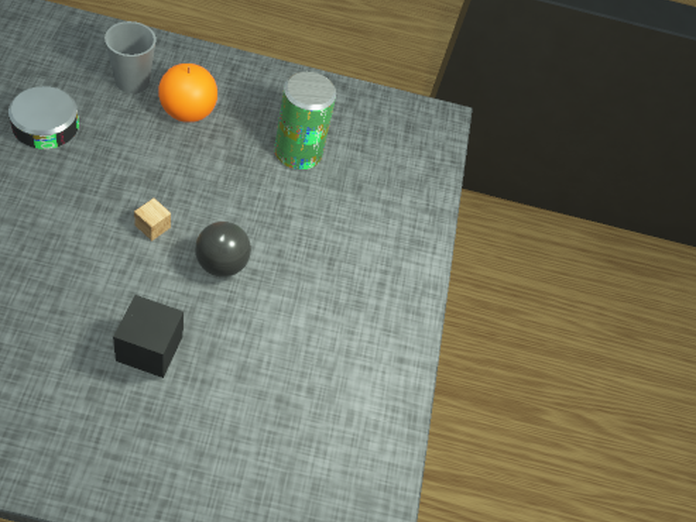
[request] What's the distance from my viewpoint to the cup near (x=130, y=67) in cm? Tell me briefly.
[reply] Roughly 111.7 cm.
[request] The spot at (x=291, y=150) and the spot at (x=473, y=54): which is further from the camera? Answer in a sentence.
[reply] The more distant is the spot at (x=473, y=54).
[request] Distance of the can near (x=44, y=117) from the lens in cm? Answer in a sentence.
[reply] The camera is 107.2 cm from the can near (x=44, y=117).
